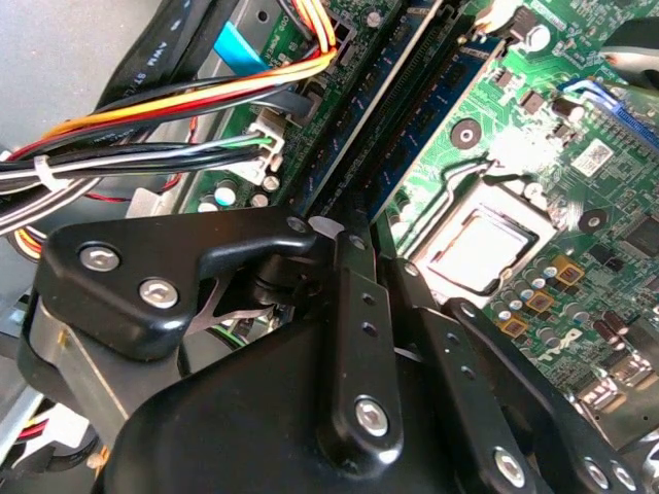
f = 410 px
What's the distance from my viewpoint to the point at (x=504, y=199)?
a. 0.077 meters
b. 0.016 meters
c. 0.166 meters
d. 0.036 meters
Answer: c
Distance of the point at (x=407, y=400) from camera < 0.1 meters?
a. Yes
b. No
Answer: a
